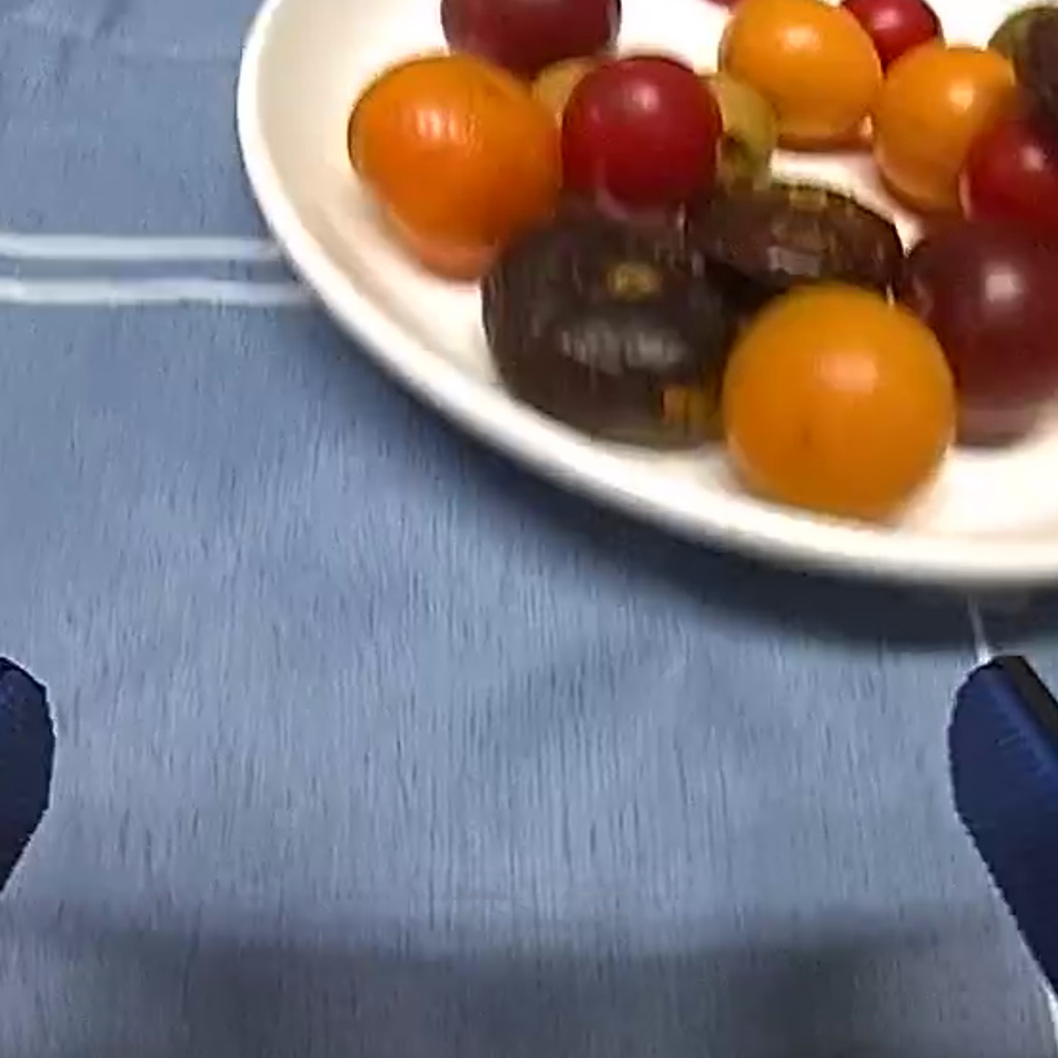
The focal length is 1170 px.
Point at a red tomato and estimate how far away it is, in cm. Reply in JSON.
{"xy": [635, 136], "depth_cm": 21.5}
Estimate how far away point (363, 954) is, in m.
0.15
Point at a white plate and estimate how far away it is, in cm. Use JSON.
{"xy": [1049, 508], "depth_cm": 19.6}
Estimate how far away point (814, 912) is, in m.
0.16
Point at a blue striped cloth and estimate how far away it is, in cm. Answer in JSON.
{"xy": [498, 1032], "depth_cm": 14.4}
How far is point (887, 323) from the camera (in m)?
0.17
